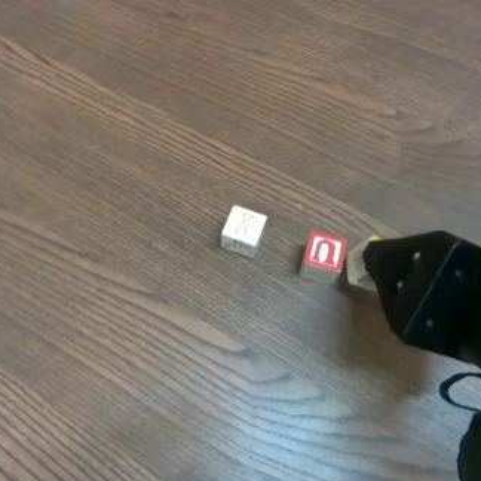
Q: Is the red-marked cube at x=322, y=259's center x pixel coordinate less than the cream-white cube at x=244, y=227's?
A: No
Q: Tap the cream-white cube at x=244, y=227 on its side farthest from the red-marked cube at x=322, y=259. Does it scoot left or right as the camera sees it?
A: Right
